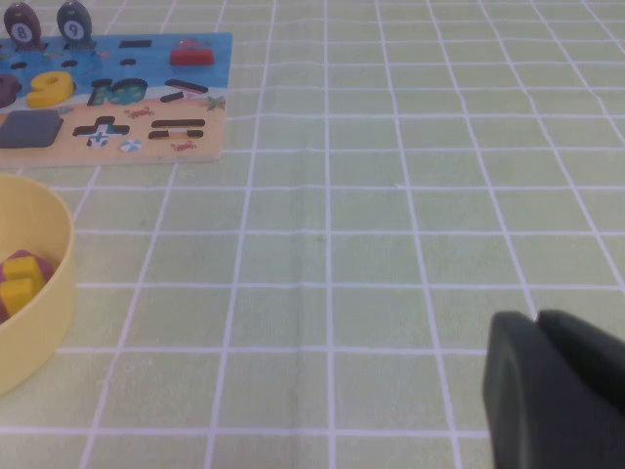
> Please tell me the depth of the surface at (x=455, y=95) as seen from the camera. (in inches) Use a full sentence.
Relative to the camera, the surface at (x=455, y=95) sits at a depth of 17.2 in.
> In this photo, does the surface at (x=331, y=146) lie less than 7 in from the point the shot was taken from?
no
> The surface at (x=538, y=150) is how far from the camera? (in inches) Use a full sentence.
From the lens, the surface at (x=538, y=150) is about 15.1 in away.
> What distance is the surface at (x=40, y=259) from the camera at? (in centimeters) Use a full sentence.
Seen from the camera, the surface at (x=40, y=259) lies at a depth of 29.3 cm.
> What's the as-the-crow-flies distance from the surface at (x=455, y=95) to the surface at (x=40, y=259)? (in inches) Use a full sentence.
The vector from the surface at (x=455, y=95) to the surface at (x=40, y=259) has a length of 12.0 in.
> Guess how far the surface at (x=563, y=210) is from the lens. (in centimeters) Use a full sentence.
The z-distance from the camera to the surface at (x=563, y=210) is 33.9 cm.
